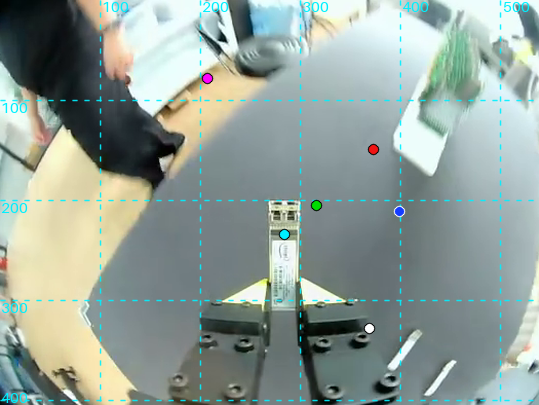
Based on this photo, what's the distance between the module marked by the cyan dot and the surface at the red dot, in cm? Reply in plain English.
From the module marked by the cyan dot to the surface at the red dot it is 23.0 cm.

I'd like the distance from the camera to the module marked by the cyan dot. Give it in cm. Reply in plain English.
From the lens, the module marked by the cyan dot is about 10.7 cm away.

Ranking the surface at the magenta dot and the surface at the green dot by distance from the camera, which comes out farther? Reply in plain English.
Comparing the surface at the green dot and the surface at the magenta dot, the more distant object is the surface at the magenta dot.

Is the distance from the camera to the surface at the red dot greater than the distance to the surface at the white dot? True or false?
true

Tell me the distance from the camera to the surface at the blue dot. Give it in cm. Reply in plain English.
The range from the camera to the surface at the blue dot is 24.0 cm.

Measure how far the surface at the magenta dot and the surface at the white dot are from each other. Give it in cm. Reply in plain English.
The distance of the surface at the magenta dot from the surface at the white dot is about 175.3 cm.

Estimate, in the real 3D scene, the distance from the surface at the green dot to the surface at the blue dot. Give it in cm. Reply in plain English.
The direct distance between the surface at the green dot and the surface at the blue dot works out to 11.1 cm.

